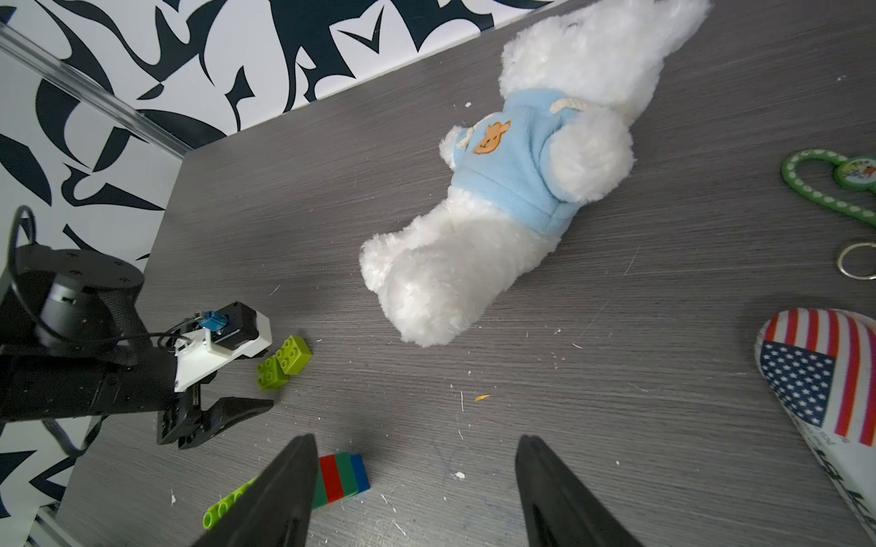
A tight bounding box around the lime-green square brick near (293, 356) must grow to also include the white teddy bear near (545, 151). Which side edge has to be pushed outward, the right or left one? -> Right.
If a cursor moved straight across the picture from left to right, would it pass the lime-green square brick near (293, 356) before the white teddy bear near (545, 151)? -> Yes.
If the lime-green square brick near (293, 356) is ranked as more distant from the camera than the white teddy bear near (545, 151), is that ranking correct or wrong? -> Correct.
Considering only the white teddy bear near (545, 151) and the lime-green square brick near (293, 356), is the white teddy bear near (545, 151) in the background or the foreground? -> The foreground.
